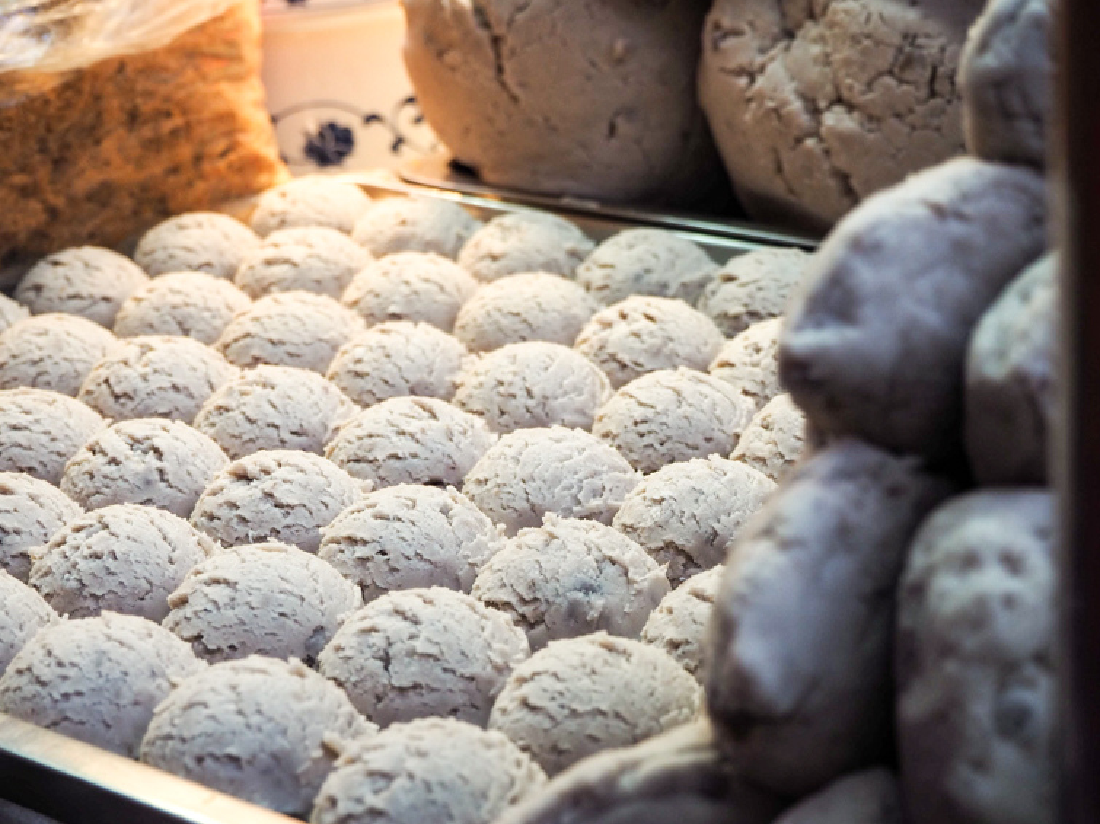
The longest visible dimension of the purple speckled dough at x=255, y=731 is 5.4 cm.
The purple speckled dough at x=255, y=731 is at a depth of 49.6 cm.
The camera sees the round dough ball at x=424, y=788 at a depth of 46.4 cm.
